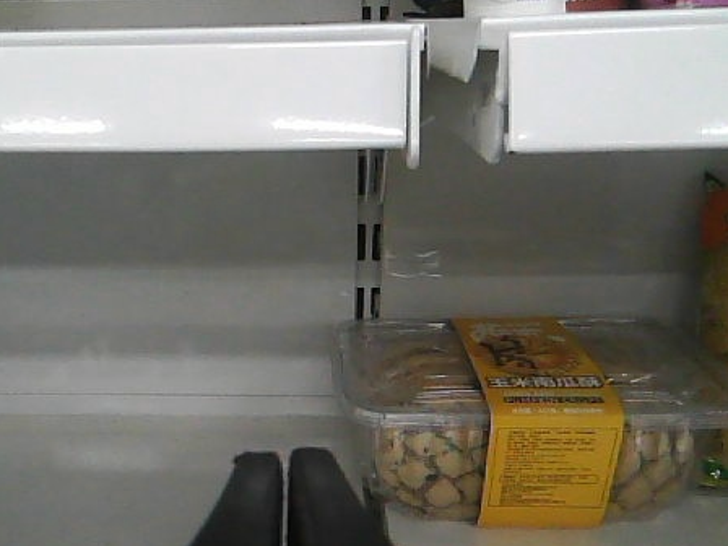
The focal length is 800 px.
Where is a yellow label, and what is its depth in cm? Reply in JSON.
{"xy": [556, 433], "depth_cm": 45.2}
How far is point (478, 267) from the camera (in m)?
0.593
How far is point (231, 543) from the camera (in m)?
0.088
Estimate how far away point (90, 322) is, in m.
0.630
